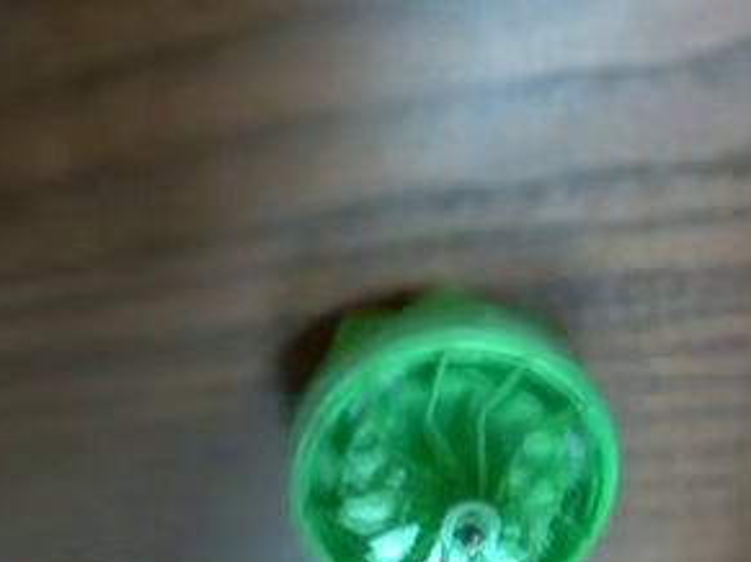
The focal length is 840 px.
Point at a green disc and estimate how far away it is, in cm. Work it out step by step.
Position in the image: (458, 449)
Endpoints: (305, 405), (603, 523)
Size in the image = sqrt((603 - 305)^2 + (523 - 405)^2) = 321 px
Real size: about 5.1 cm
Depth = focal length * real size / size in the image = 840 * 5.1 / 321 = 13.3 cm
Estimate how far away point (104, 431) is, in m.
0.146
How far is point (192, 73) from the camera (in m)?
0.124
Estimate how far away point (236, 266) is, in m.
0.136
